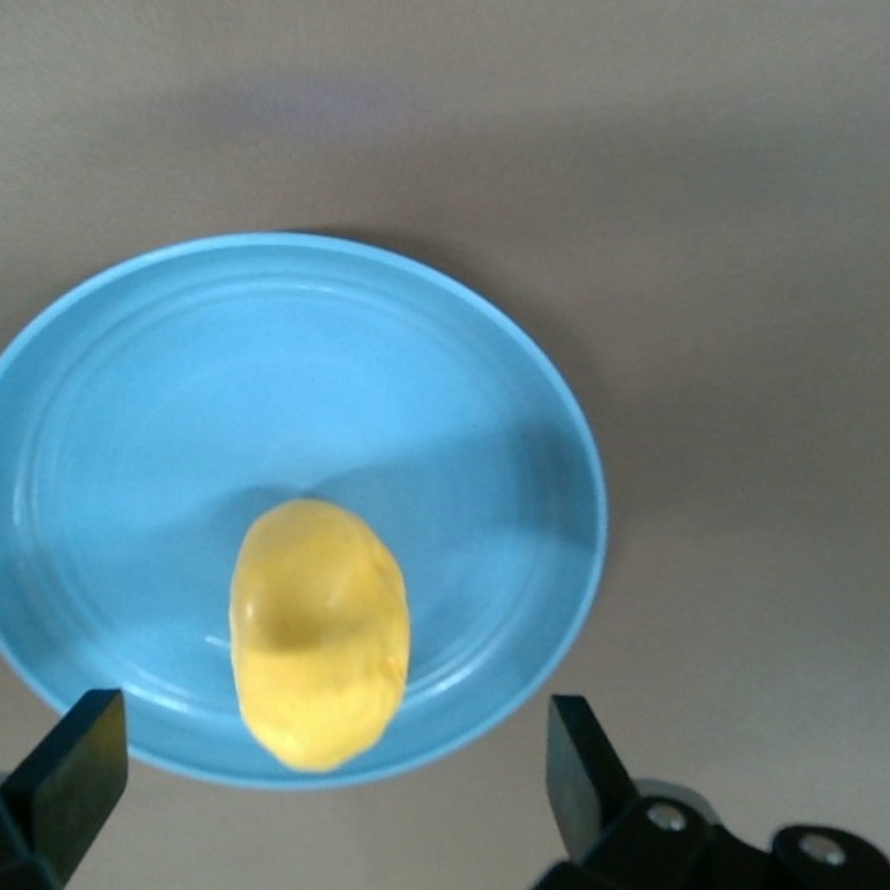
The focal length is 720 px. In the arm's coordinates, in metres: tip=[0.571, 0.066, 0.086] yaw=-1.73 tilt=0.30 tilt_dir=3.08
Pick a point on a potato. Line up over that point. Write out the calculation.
Potato: at (321, 631)
Going straight down, the gripper lands at: (345, 610)
Error right in the picture ≈ -0.007 m
Error up in the picture ≈ -0.004 m
Picture right, in the arm's axes = (cos(yaw), sin(yaw)) = (cos(-1.73), sin(-1.73)) = (-0.159, -0.987)
Picture up, in the arm's axes = (-sin(yaw), cos(yaw)) = (0.987, -0.159)
Move = error right · picture right + error up · picture up = -0.007 · (-0.159, -0.987) + (-0.004) · (0.987, -0.159) = (-0.003, 0.008) m
Target = tip + move = (0.571, 0.066) + (-0.003, 0.008) = (0.568, 0.074) m
Length of the move = √((-0.003)² + 0.008²) = 0.009 m
Lined up before moving (within 0.02 m)? 0.009 < 0.02, so yes
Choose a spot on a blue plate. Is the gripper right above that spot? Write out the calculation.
Blue plate: at (164, 445)
Going straight down, the gripper lands at: (345, 610)
Error right in the picture ≈ -0.057 m
Error up in the picture ≈ 0.032 m
Picture right, in the arm's axes = (cos(yaw), sin(yaw)) = (cos(-1.73), sin(-1.73)) = (-0.159, -0.987)
Picture up, in the arm's axes = (-sin(yaw), cos(yaw)) = (0.987, -0.159)
Move = error right · picture right + error up · picture up = -0.057 · (-0.159, -0.987) + 0.032 · (0.987, -0.159) = (0.041, 0.051) m
Target = tip + move = (0.571, 0.066) + (0.041, 0.051) = (0.612, 0.117) m
Length of the move = √(0.041² + 0.051²) = 0.065 m
Lined up (within 0.02 m)? 0.065 ≥ 0.02, so no
